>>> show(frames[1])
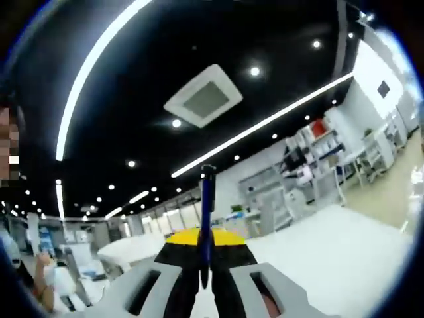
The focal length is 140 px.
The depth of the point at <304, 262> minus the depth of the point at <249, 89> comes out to -2.03m.
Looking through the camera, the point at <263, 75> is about 2.07m away.
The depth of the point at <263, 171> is 4.78m.
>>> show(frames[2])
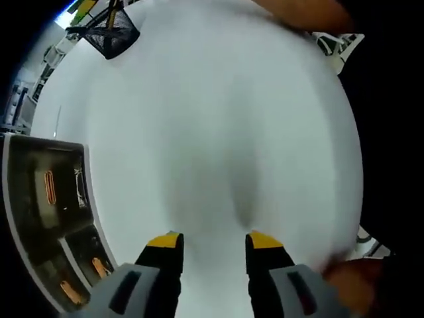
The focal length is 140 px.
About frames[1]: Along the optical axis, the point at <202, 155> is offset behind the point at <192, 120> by 1.66m.
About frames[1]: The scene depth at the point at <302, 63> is 1.85m.
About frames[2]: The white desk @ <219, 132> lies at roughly 0.13m from the camera.
